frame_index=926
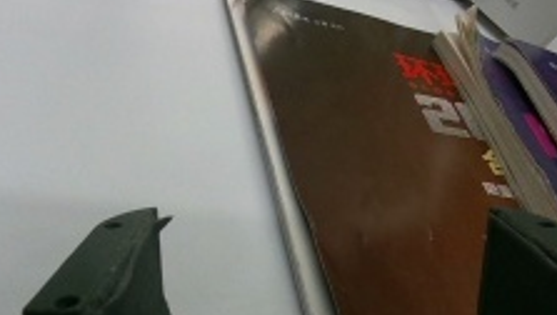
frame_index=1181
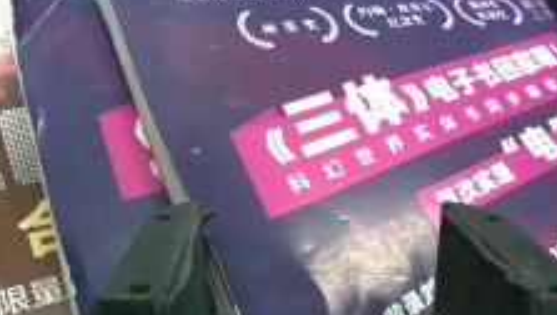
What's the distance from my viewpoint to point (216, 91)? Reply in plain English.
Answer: Maybe 128 mm.
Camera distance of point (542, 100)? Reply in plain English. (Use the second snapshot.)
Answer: The camera is 163 mm from point (542, 100).
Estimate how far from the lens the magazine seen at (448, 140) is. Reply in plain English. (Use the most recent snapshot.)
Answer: Somewhere near 141 mm.
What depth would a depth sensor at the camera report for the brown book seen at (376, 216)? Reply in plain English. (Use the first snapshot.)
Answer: About 158 mm from the camera.
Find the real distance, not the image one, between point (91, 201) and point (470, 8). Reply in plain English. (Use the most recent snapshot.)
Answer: Close to 137 mm.
